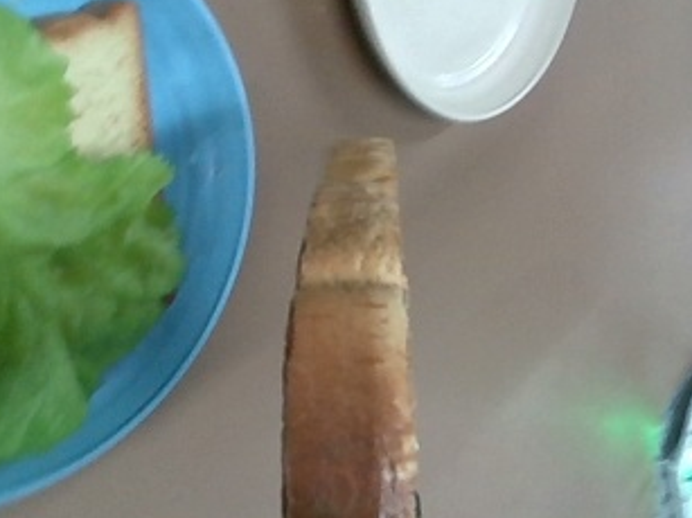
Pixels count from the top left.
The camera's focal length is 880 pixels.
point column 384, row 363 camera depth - 12.5 centimetres
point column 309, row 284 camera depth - 13.9 centimetres
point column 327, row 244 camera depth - 14.8 centimetres
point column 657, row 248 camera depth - 78.6 centimetres
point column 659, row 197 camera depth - 76.6 centimetres
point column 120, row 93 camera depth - 31.3 centimetres
